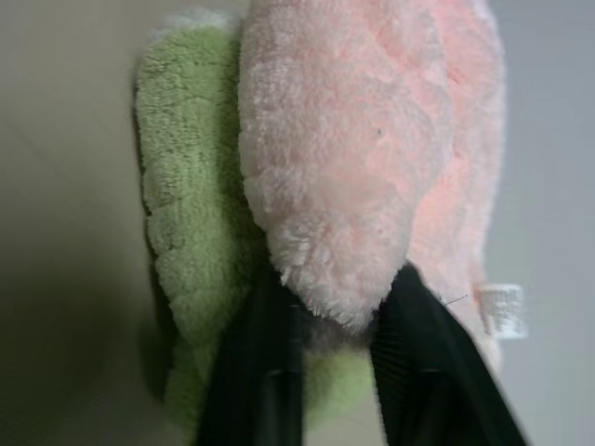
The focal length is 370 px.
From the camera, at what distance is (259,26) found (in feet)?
0.265

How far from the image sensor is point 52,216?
8.3 cm

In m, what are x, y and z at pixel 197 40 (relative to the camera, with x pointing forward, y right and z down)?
(0.094, -0.026, -0.048)

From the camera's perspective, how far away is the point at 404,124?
79mm

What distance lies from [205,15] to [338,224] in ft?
0.257

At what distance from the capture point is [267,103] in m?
0.075

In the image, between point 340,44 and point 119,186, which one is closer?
point 340,44

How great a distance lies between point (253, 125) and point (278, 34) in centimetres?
2.0

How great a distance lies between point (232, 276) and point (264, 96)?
0.041 m

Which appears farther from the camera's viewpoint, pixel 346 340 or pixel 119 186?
pixel 119 186

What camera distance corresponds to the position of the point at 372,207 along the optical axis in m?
0.068

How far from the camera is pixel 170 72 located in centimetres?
9.3

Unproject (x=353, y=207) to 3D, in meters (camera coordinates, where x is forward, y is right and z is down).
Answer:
(0.067, 0.010, -0.003)

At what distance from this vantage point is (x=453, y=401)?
60 millimetres

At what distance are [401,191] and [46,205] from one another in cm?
7.9

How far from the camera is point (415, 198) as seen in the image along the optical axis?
0.261 ft

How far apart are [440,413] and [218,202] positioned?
0.063 metres

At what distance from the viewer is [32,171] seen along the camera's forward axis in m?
0.082

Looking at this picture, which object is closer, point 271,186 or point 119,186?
point 271,186

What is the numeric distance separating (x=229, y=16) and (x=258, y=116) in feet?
0.148

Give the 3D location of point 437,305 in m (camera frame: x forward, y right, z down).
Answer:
(0.067, 0.026, 0.015)
